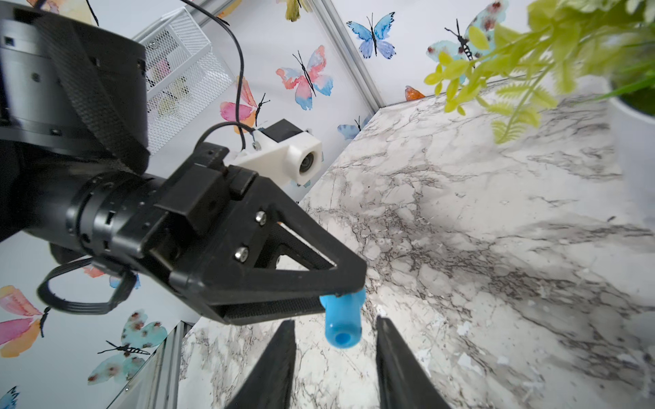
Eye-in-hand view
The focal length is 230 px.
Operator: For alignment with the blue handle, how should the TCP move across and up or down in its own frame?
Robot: right 0.5 cm / up 0.3 cm
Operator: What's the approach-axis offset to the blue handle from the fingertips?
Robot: ~1.0 cm
